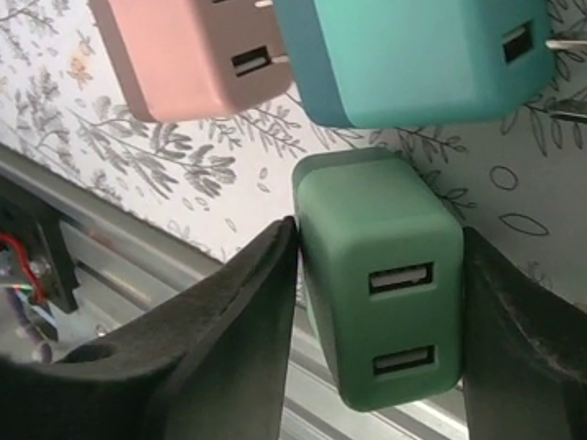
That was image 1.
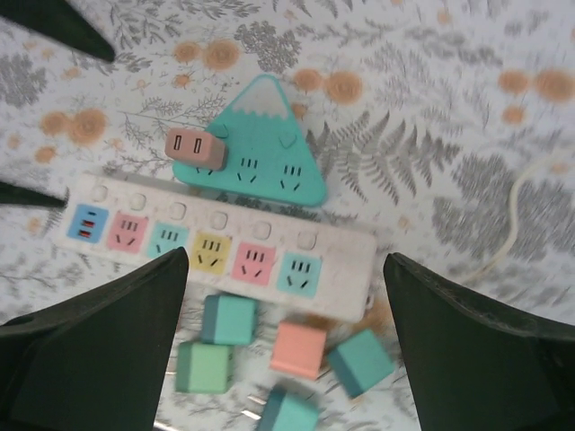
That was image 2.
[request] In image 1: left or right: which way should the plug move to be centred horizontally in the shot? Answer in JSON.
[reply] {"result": "left"}
